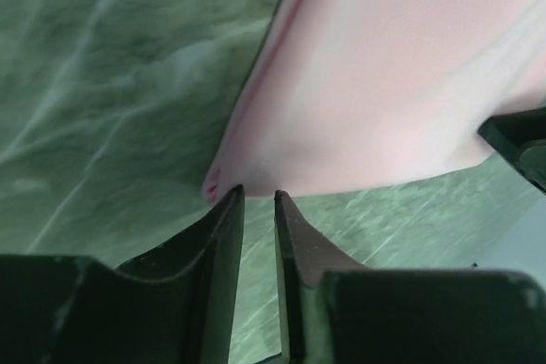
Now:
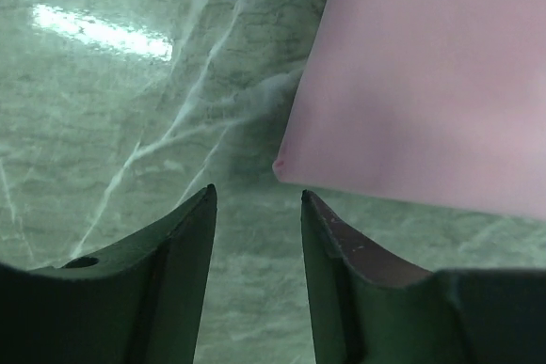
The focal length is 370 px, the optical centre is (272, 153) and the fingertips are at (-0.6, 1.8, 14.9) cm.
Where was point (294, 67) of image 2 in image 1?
[219, 32]
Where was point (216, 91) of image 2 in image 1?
[107, 68]
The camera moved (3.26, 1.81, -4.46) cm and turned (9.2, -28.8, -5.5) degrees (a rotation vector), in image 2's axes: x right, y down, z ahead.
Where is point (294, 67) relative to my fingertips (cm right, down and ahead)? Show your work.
Same point in image 1: (219, 32)
Lens distortion: small
Without the rotation = (219, 32) rotated by (-9.2, 28.8, 5.5) degrees = (420, 95)
Disparity in x = 420 - 294 = 126 px
Pixels from centre = 420 - 272 = 148 px
Depth = (focal length × move right - pixels from centre × move ahead) / disparity = (370 × 3.26 - 148 × (-4.46)) / 126 = (1206.2 - (-660.08)) / 126 = 1866.28 / 126 = 14.8 cm
Right of the camera = (x - centre x) × depth / focal length = (294 - 272) × 14.8 / 370 = 0.9 cm
Down from the camera = (y - centre y) × depth / focal length = (67 - 153) × 14.8 / 370 = -3.4 cm
Offset = (right, down, depth) - fingertips = (0.9, -3.4, 14.8) - (-0.6, 1.8, 14.9) = (1.5, -5.2, -0.1) cm
Between the fingers? no
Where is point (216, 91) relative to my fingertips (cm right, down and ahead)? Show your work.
Same point in image 1: (107, 68)
Lens distortion: small
Without the rotation = (107, 68) rotated by (-9.2, 28.8, 5.5) degrees = (309, 129)
Disparity in x = 309 - 216 = 93 px
Pixels from centre = 309 - 272 = 37 px
Depth = (focal length × move right - pixels from centre × move ahead) / disparity = (370 × 3.26 - 37 × (-4.46)) / 93 = (1206.2 - (-165.02)) / 93 = 1371.22 / 93 = 14.7 cm
Right of the camera = (x - centre x) × depth / focal length = (216 - 272) × 14.7 / 370 = -2.2 cm
Down from the camera = (y - centre y) × depth / focal length = (91 - 153) × 14.7 / 370 = -2.5 cm
Offset = (right, down, depth) - fingertips = (-2.2, -2.5, 14.7) - (-0.6, 1.8, 14.9) = (-1.6, -4.3, -0.2) cm
Between the fingers? no
